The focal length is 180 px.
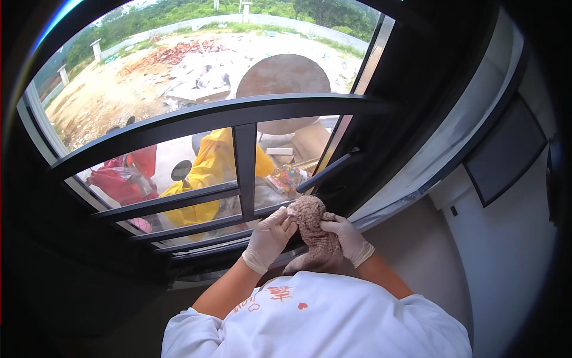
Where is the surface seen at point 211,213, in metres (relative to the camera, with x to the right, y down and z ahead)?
(-0.376, 0.175, 0.898)

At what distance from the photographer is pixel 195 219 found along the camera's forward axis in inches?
32.77

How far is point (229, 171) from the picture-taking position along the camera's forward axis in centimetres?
108.6

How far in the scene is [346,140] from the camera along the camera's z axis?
0.288 m

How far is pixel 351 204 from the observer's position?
1.499ft

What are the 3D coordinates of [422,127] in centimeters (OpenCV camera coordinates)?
(23.2, -8.7, 22.9)

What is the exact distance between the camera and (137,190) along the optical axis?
1.047 meters

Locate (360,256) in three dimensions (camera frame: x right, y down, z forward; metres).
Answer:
(0.161, 0.160, 0.332)

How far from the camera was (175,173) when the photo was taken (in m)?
0.654

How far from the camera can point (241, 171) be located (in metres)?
0.219

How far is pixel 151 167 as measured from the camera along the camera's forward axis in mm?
1209

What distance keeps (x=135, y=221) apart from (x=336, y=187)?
4.372ft

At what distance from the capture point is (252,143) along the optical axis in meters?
0.186
